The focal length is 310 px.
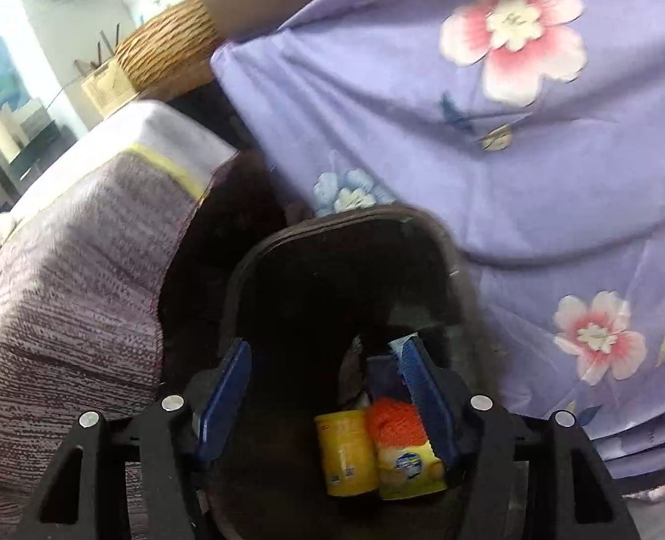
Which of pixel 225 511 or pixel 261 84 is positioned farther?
pixel 261 84

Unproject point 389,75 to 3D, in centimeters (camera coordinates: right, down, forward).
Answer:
(6.7, -22.6, 30.0)

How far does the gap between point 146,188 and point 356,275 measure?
24.2 centimetres

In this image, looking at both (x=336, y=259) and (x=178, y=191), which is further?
(x=336, y=259)

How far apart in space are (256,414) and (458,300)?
0.206 meters

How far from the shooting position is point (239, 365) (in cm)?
9.5

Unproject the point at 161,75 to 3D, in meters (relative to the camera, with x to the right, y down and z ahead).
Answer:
(-0.359, -0.410, 0.472)

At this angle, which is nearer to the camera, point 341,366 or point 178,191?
point 178,191

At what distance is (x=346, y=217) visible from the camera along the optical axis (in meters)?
0.296

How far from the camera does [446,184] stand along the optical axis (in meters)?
0.354

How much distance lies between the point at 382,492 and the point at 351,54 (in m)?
0.556

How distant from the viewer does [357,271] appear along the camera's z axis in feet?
1.133

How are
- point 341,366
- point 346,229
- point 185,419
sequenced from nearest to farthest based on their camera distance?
point 185,419 → point 346,229 → point 341,366

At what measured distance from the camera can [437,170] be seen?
0.352m

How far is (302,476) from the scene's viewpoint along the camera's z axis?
286mm

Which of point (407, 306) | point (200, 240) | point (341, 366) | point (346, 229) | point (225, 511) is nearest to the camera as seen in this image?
point (225, 511)

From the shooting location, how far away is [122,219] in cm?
15.5

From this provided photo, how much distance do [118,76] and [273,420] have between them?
940 millimetres

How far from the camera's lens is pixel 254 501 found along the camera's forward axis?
19.8 centimetres

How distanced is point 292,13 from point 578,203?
428 mm

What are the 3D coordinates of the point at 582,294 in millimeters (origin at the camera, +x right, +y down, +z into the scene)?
(309, 32, 282)

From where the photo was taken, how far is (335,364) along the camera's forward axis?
1.451 feet

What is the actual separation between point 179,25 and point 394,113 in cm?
45.7
